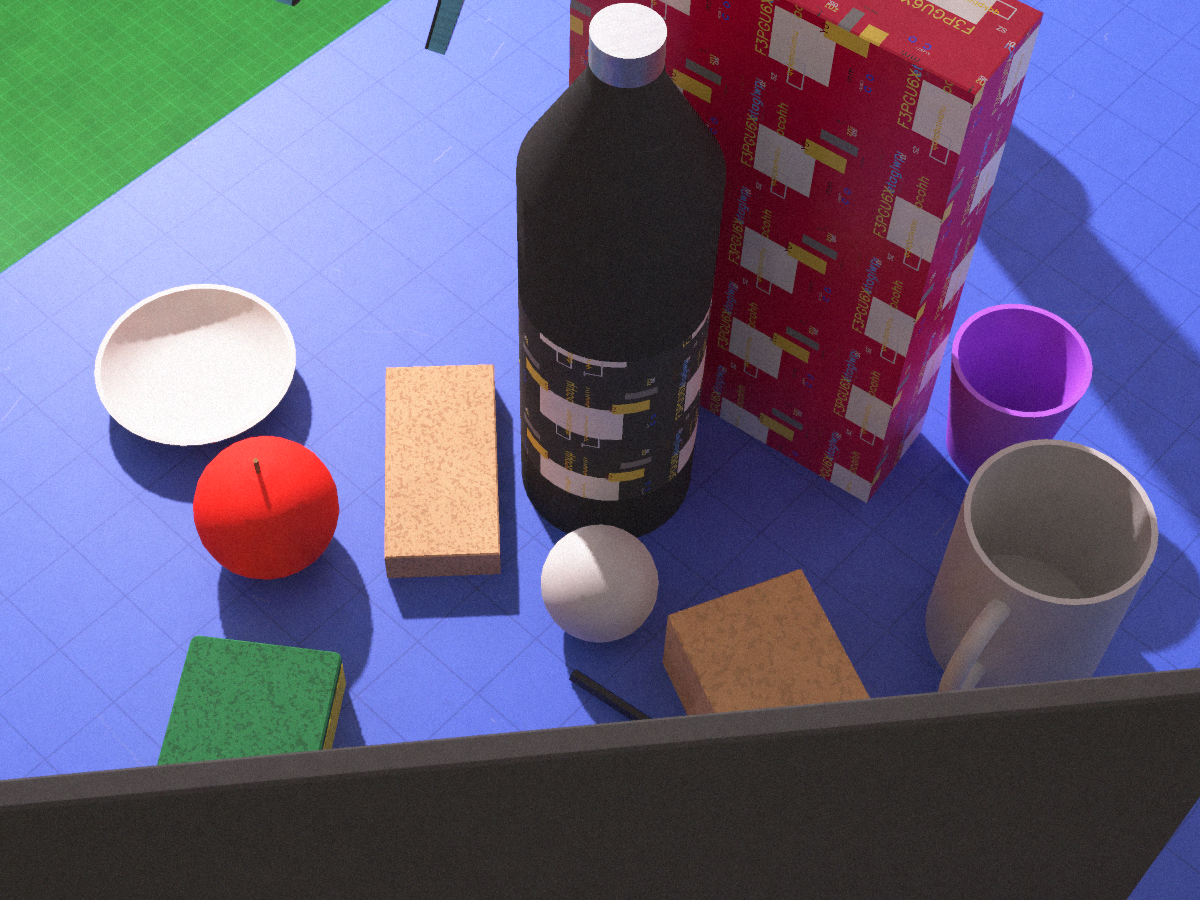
Is the bottle near (615, 284) in front of the mug near (1046, 547), as seen from the camera?
yep
What is the depth value of point (897, 157), in mm?
792 millimeters
Tell me the distance from the camera to the box near (441, 472). In mm, please.
970 millimeters
depth of the ball near (599, 583)
In mm, please.
900 millimeters
For point (451, 163) and point (100, 720), how much farther from the camera is the first, in mm?
198 millimeters
Is point (550, 349) less than 370 millimeters from the camera?
nope
How far off is point (937, 449) from whoever took this picture, in mm?
1010 millimeters
